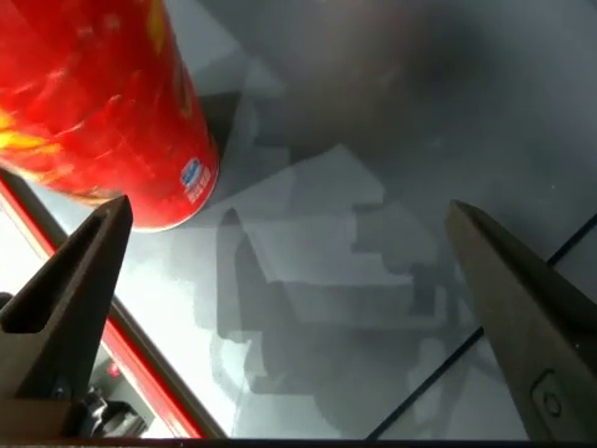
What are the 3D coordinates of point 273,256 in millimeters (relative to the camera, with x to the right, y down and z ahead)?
(-13, 17, 208)

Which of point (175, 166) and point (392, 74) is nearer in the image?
point (175, 166)

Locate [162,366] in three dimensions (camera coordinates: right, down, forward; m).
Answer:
(-0.066, 0.069, 0.191)

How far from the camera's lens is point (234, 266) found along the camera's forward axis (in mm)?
204

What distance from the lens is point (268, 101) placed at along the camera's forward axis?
225mm

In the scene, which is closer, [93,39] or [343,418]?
[93,39]

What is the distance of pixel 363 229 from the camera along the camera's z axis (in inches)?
8.51

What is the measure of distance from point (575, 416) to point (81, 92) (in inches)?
4.60

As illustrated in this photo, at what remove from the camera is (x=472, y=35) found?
9.71 inches

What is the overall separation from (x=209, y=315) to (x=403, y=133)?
14.3cm

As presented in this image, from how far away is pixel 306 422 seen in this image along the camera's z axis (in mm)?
194

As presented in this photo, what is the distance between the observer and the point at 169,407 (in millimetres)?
186

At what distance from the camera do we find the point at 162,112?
124mm

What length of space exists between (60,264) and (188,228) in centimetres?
11.8

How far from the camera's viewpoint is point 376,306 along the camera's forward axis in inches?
8.22

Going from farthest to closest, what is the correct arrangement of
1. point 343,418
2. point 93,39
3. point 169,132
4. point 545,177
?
point 545,177, point 343,418, point 169,132, point 93,39

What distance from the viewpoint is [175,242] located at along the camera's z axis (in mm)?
204

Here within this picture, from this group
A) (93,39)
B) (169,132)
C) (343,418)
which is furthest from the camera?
(343,418)

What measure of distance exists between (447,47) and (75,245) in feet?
0.758

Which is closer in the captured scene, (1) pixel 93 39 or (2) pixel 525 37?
(1) pixel 93 39

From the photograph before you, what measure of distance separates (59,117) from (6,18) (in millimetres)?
28

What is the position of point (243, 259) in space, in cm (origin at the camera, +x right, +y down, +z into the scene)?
(-2.9, 1.8, 20.5)

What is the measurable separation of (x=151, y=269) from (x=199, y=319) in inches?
1.39
